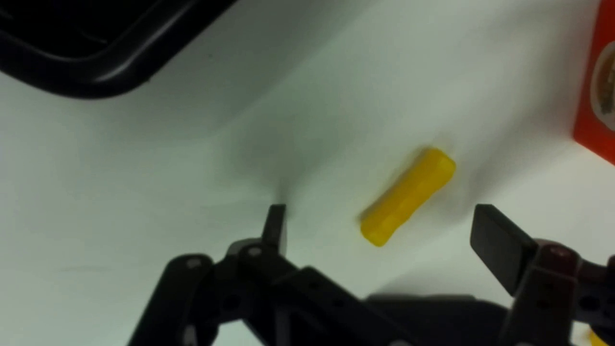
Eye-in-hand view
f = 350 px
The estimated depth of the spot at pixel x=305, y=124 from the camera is 15.6 centimeters.
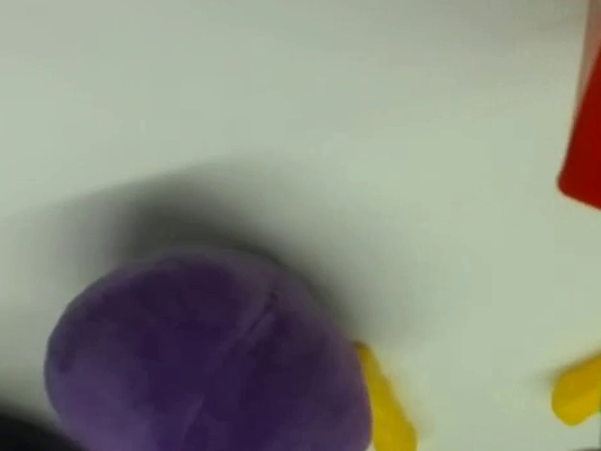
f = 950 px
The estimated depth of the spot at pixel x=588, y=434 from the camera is 31.4 centimeters.
